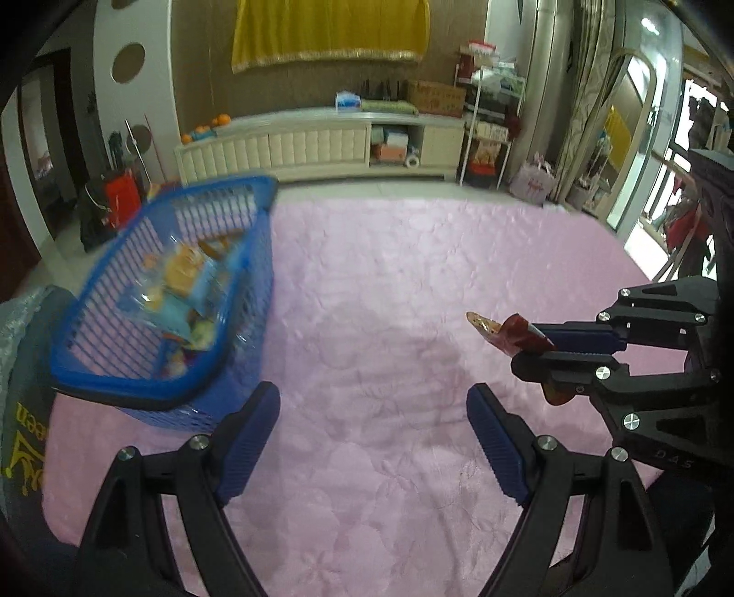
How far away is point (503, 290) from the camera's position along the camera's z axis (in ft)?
1.183

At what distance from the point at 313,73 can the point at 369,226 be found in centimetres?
158.4

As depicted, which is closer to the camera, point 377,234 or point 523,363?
point 523,363

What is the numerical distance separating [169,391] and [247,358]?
103mm

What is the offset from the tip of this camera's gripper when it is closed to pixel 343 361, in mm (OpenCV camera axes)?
(-27, 19, 146)

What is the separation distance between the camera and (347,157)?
1455 millimetres

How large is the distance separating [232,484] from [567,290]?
474 millimetres

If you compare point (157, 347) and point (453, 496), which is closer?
point (453, 496)

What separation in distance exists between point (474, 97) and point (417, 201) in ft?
4.487

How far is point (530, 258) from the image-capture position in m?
0.415

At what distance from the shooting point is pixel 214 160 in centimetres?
126.1

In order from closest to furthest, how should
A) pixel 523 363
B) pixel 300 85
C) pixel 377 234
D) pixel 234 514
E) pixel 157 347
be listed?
pixel 523 363, pixel 234 514, pixel 157 347, pixel 377 234, pixel 300 85

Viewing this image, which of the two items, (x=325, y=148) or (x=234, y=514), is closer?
(x=234, y=514)

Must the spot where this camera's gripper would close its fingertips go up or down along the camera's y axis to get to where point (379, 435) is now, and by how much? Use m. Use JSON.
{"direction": "down", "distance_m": 0.077}

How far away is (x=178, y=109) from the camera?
3.861 ft

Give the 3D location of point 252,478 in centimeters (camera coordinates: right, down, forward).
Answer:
(-10.0, 14.4, 19.0)

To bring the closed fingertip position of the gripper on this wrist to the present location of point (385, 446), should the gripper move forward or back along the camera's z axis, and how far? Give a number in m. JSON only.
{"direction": "forward", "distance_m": 0.090}

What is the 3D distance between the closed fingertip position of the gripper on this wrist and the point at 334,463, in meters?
0.126

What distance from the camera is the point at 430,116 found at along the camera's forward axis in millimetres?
1335

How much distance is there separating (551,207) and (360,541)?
2.027m

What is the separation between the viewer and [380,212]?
47.0 centimetres

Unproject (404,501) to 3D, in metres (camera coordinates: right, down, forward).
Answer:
(0.027, 0.157, 0.188)

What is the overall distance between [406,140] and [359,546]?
1745 millimetres

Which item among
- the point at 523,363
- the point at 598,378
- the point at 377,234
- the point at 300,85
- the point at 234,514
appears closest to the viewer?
the point at 598,378

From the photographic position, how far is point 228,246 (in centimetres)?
30.7

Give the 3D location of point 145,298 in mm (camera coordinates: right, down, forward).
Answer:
(-239, -9, 228)

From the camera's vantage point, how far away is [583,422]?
0.747 ft
